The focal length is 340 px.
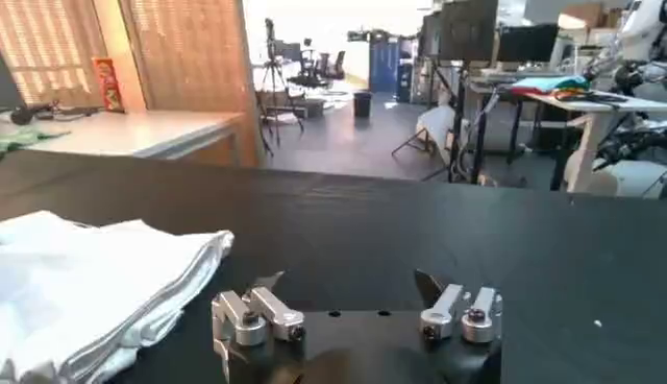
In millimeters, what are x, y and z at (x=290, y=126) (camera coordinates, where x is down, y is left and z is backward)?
(-984, 644, -4802)

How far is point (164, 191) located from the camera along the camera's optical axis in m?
0.611

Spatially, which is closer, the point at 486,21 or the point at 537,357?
the point at 537,357

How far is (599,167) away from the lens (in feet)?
5.979

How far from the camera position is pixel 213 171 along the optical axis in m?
0.702

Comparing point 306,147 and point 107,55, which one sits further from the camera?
point 306,147

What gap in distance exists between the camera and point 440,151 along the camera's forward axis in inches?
137.46

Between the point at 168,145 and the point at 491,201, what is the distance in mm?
863

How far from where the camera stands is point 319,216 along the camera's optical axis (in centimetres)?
50.2

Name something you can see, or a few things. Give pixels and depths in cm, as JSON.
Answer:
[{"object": "shirt", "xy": [95, 271], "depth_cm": 33.6}]

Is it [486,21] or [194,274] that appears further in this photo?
[486,21]

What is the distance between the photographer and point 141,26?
1484 mm

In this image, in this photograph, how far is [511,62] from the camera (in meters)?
3.524

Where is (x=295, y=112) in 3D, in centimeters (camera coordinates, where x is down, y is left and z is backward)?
(-128.5, 61.6, -518.5)

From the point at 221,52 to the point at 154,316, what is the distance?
1.375 meters

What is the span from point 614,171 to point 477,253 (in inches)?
97.99

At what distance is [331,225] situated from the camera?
478 millimetres

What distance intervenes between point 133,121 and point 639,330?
1478 mm
